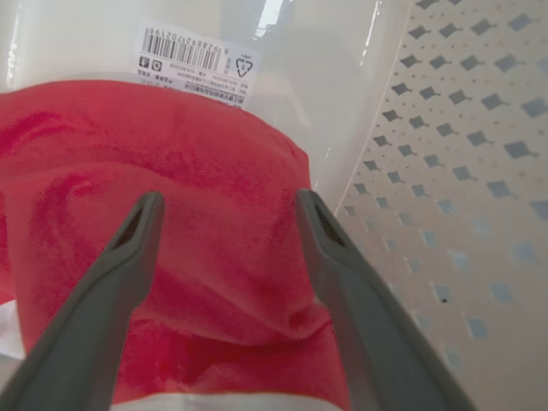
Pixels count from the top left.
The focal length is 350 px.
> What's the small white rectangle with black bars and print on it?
It's a barcode label.
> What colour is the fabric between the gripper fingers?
The fabric is red, with a slightly pinkish tint.
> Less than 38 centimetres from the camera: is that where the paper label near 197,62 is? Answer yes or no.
yes
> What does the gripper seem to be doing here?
It looks like it's picking up or placing a piece of cloth in a plastic basket or bin.
